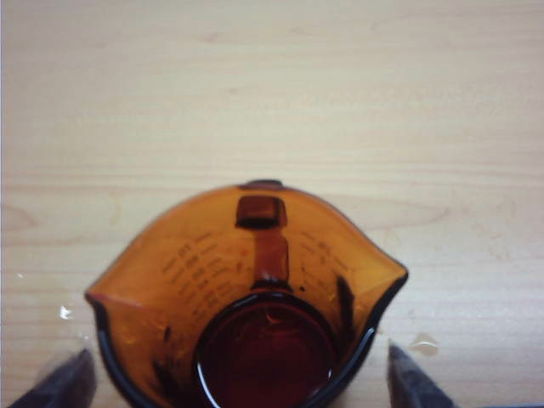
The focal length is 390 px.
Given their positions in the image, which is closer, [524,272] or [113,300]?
[113,300]

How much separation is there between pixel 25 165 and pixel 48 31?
198mm

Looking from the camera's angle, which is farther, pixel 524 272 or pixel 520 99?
pixel 520 99

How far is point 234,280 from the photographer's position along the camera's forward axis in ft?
0.398

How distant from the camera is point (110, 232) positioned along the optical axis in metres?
0.179

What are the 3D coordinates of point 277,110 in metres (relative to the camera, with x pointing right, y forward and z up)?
(0.000, 0.234, 0.056)

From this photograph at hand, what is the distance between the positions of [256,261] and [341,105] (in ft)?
0.466

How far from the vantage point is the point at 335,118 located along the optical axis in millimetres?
222

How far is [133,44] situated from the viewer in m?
0.312

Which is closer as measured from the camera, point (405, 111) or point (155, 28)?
point (405, 111)

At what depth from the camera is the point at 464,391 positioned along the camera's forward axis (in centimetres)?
12.2

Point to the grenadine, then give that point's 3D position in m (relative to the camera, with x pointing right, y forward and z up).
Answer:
(264,353), at (-0.004, 0.132, -0.051)

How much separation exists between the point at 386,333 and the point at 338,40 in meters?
0.224

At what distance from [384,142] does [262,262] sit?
0.382 feet

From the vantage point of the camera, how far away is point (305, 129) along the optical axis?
0.218 metres

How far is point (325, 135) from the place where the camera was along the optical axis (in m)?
0.213

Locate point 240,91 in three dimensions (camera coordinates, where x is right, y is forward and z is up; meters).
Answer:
(-0.023, 0.251, 0.072)

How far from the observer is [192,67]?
0.912 ft
